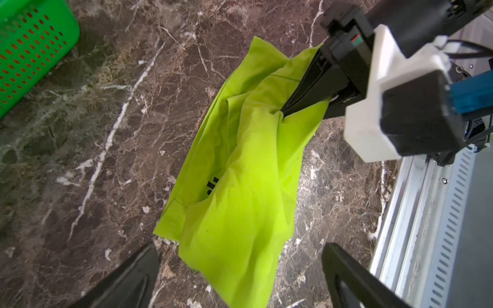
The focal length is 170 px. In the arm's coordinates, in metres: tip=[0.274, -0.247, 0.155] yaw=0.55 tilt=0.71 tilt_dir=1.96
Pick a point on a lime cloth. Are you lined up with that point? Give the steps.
Lime cloth: at (231, 228)
Where the gripper would land if lowered vertically: (237, 239)
Error right in the picture ≈ -0.004 m
Error up in the picture ≈ 0.007 m
Picture right, in the arm's axes = (cos(yaw), sin(yaw)) = (cos(0.55), sin(0.55)) = (0.853, 0.523)
Picture up, in the arm's axes = (-sin(yaw), cos(yaw)) = (-0.523, 0.853)
Move = error right * picture right + error up * picture up = -0.004 * (0.853, 0.523) + 0.007 * (-0.523, 0.853) = (-0.007, 0.004) m
New position = tip + move = (0.274, -0.247) + (-0.007, 0.004) = (0.267, -0.243) m
Length of the move = sqrt((-0.007)^2 + 0.004^2) = 0.008 m
Lined up (within 0.02 m)? 0.008 < 0.02, so yes
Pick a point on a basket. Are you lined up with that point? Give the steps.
Basket: at (40, 31)
Where the gripper would land if lowered vertically: (237, 239)
Error right in the picture ≈ -0.212 m
Error up in the picture ≈ 0.194 m
Picture right, in the arm's axes = (cos(yaw), sin(yaw)) = (cos(0.55), sin(0.55)) = (0.853, 0.523)
Picture up, in the arm's axes = (-sin(yaw), cos(yaw)) = (-0.523, 0.853)
Move = error right * picture right + error up * picture up = -0.212 * (0.853, 0.523) + 0.194 * (-0.523, 0.853) = (-0.282, 0.055) m
New position = tip + move = (0.274, -0.247) + (-0.282, 0.055) = (-0.008, -0.192) m
Length of the move = sqrt((-0.282)^2 + 0.055^2) = 0.287 m
Lined up (within 0.02 m)? 0.287 >= 0.02, so no
